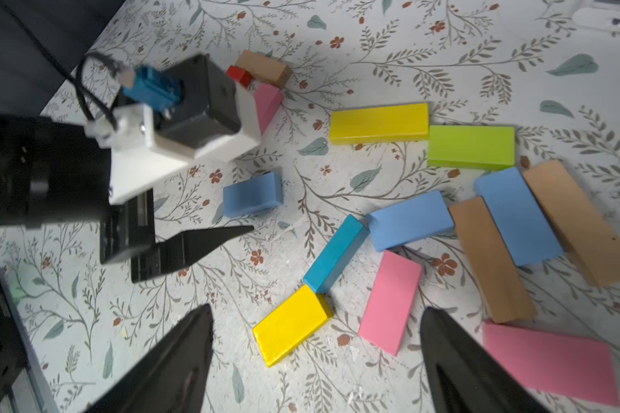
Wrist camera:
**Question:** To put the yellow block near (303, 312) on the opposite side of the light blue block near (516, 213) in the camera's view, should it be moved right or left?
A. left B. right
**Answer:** B

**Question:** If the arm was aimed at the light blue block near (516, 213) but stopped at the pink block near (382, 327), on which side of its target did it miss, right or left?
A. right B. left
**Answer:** B

